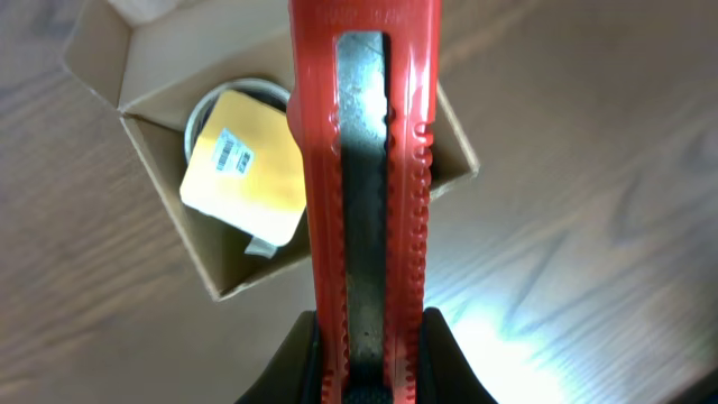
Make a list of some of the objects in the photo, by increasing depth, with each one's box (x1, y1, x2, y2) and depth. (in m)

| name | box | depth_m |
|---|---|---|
| yellow sticky note pad | [180, 91, 306, 246] | 0.228 |
| tape roll | [184, 77, 291, 162] | 0.252 |
| open cardboard box | [64, 0, 479, 301] | 0.256 |

